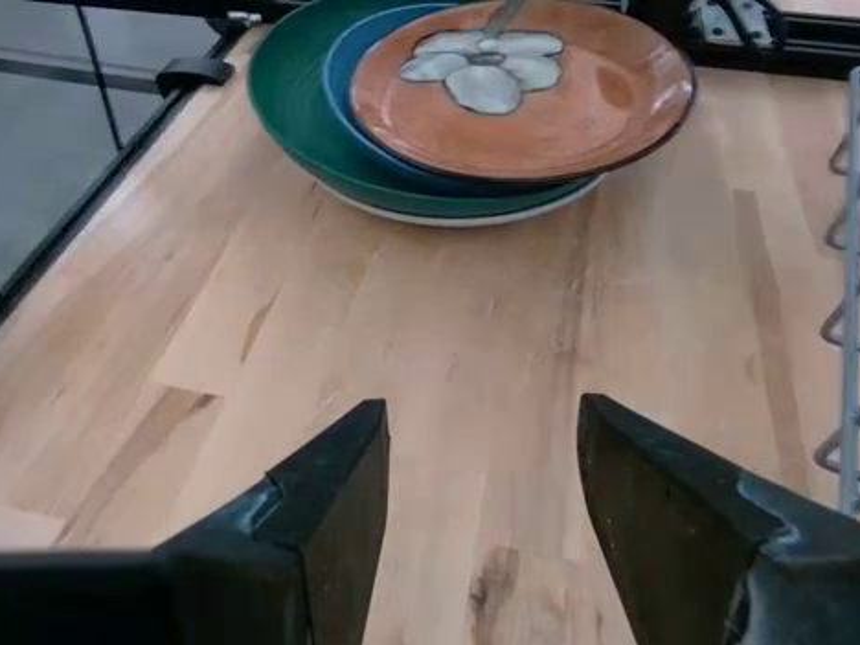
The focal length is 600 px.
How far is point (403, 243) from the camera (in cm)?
36.3
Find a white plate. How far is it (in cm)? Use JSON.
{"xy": [500, 219], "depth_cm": 34.1}
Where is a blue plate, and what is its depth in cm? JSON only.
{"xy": [370, 30], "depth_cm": 40.7}
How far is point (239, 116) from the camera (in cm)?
44.8
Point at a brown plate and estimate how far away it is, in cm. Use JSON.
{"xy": [550, 101], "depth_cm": 36.4}
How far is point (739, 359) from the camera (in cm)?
30.8
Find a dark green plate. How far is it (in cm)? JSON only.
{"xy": [305, 129], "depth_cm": 37.7}
